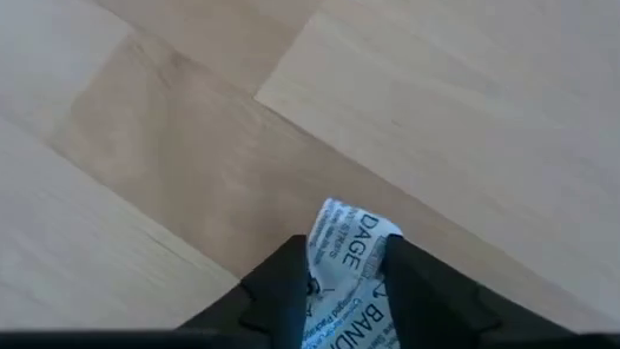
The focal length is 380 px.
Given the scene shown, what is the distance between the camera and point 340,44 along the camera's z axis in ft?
0.39

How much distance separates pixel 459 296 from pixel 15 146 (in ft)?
0.41

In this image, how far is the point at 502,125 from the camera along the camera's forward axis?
0.369 feet

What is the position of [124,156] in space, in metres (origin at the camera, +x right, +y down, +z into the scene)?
(-0.054, -0.005, 0.112)

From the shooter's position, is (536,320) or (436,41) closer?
(536,320)

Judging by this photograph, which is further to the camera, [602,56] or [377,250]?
[602,56]

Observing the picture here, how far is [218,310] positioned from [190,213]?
0.164ft

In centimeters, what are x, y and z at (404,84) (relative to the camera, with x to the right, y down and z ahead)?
(2.8, -2.7, 11.5)

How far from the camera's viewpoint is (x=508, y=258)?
10.5 cm

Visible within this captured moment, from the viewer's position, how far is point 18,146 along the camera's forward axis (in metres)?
0.11

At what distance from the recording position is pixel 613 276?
0.10m

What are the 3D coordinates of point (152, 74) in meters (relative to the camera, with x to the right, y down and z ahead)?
(-0.047, -0.030, 0.117)

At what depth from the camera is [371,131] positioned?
0.11 meters

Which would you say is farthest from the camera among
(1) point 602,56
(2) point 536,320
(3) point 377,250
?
(1) point 602,56

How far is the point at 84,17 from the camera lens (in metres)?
0.12

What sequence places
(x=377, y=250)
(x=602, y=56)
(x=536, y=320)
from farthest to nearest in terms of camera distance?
(x=602, y=56) → (x=377, y=250) → (x=536, y=320)

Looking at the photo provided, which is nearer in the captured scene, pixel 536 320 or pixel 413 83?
pixel 536 320

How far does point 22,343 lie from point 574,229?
12.4 centimetres

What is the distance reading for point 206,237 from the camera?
0.351ft

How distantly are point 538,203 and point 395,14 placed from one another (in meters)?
0.07

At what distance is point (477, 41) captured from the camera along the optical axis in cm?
11.8

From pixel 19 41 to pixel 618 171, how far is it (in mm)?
184

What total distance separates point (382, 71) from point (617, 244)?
0.08 metres
